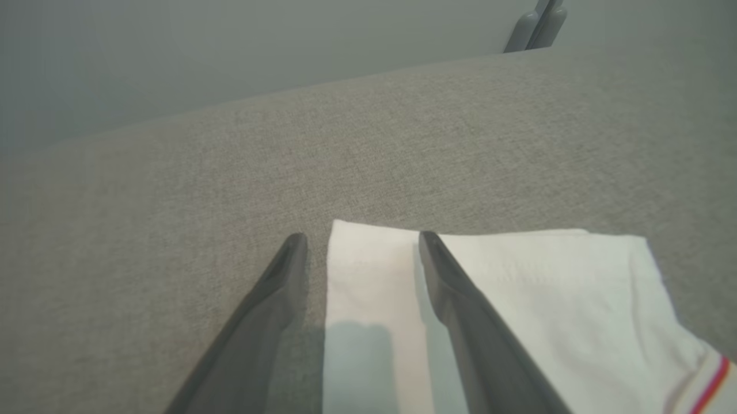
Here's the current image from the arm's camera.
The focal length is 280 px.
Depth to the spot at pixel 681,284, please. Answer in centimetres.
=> 11.5 centimetres
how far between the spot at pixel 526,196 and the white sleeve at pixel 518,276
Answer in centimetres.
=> 4.1 centimetres
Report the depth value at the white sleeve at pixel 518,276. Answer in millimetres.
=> 113 millimetres
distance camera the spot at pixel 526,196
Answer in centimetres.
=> 13.1 centimetres
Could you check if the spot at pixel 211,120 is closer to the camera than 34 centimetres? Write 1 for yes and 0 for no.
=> 1
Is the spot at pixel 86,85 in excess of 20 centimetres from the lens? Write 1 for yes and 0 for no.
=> 1
